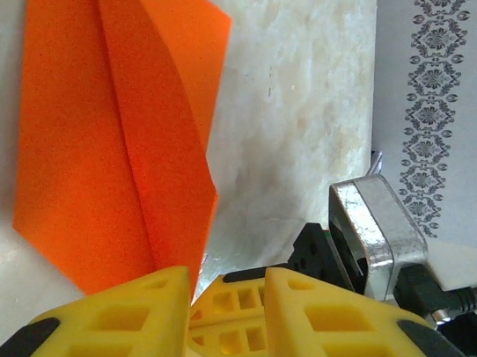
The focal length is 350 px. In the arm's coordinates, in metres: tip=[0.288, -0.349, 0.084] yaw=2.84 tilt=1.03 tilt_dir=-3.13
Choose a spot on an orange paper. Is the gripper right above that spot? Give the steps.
Orange paper: pixel (123, 51)
Spot straight below the gripper: (75, 230)
Offset right in the picture: about 0.021 m
Offset up in the picture: about 0.066 m
Picture right, in the arm's axes = (cos(yaw), sin(yaw)) = (cos(2.84), sin(2.84)) = (-0.955, 0.297)
Picture up, in the arm's axes = (-sin(yaw), cos(yaw)) = (-0.297, -0.955)
Move = offset right * picture right + offset up * picture up = 0.021 * (-0.955, 0.297) + 0.066 * (-0.297, -0.955) = (-0.040, -0.057) m
Target = tip + move = (0.288, -0.349) + (-0.040, -0.057) = (0.248, -0.406) m
Distance to move = sqrt((-0.040)^2 + (-0.057)^2) = 0.070 m
Lined up (within 0.02 m)? 0.070 >= 0.02, so no
